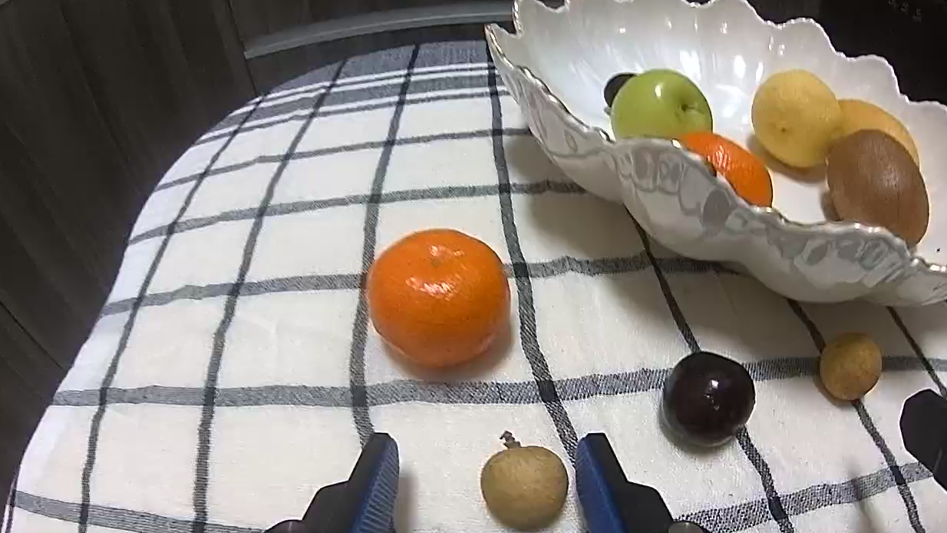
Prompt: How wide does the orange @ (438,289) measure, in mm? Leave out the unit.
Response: 44

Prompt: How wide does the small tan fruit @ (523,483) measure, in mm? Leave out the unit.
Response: 23

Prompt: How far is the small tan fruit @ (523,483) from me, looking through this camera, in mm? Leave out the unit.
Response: 116

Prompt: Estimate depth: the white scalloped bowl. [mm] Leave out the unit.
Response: 241

